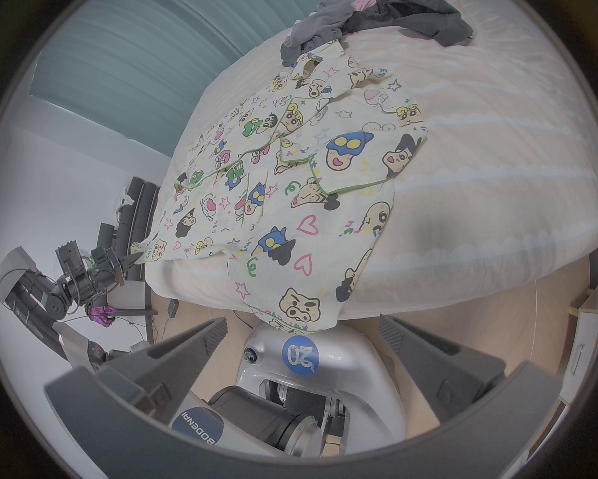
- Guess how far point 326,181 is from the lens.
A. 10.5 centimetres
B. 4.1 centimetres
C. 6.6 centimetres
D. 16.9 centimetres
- D
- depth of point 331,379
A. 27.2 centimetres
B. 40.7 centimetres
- A
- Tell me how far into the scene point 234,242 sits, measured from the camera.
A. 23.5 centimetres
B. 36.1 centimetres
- A
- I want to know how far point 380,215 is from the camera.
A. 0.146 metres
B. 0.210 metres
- A
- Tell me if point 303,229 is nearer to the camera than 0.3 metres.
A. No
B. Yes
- B
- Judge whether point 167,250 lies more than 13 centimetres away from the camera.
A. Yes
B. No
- A
